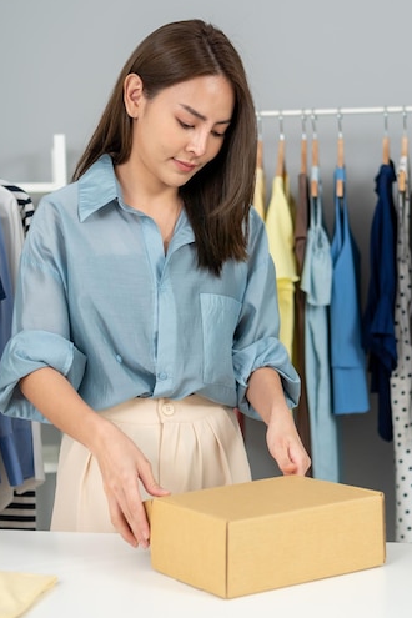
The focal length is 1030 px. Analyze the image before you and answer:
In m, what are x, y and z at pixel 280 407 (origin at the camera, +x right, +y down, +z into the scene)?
(0.11, 0.15, 1.54)

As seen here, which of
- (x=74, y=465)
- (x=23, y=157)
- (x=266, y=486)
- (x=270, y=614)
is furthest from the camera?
(x=23, y=157)

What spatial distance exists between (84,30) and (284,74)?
0.67 m

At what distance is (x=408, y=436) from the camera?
9.39 feet

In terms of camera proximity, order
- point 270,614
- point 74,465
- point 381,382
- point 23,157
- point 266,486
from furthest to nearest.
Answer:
1. point 23,157
2. point 381,382
3. point 74,465
4. point 266,486
5. point 270,614

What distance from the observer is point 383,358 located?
9.25 ft

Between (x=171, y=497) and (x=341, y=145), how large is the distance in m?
1.96

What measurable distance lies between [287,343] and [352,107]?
821 mm

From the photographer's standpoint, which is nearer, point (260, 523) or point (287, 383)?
point (260, 523)

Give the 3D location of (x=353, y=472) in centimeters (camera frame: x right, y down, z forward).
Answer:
(46, 51, 323)

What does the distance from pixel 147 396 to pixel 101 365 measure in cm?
9

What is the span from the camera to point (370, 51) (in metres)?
3.20

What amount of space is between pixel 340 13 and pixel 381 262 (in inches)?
34.3

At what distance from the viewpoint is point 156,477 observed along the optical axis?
1.58 metres

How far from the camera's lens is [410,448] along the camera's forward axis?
9.39ft

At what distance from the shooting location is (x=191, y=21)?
5.09 feet

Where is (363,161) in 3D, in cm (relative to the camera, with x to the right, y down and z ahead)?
(49, -46, 321)

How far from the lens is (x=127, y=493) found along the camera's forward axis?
1247 mm

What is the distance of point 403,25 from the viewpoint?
318 centimetres

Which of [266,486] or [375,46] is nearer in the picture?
[266,486]

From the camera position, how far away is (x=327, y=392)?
2.87m

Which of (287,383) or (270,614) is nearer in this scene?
(270,614)

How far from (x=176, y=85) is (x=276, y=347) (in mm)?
452
